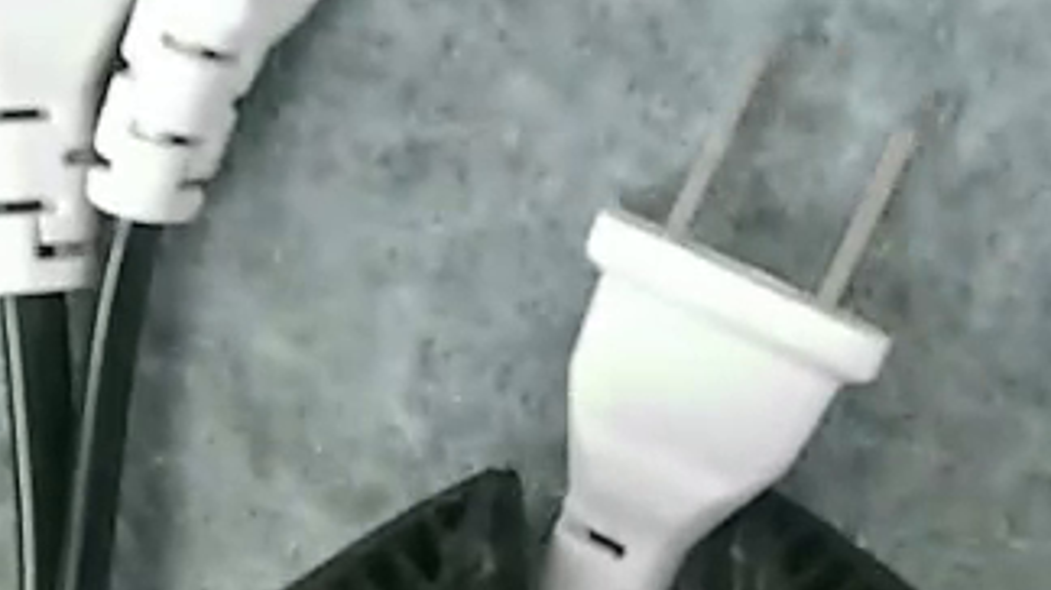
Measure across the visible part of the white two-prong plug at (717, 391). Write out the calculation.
Actual size: about 2.0 cm
Endpoints: (567, 368), (824, 409)
Size in the image = sqrt((824 - 567)^2 + (409 - 368)^2) = 260 px
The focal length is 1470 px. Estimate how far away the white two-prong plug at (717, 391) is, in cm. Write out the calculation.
Distance from the camera = focal length * actual size / size in the image = 1470 * 2.0 / 260 = 11.3 cm
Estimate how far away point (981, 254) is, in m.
0.127
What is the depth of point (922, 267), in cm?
12.7
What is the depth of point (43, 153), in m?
0.119
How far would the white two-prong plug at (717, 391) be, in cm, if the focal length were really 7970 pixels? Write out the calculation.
Distance from the camera = focal length * actual size / size in the image = 7970 * 2.0 / 260 = 61.3 cm
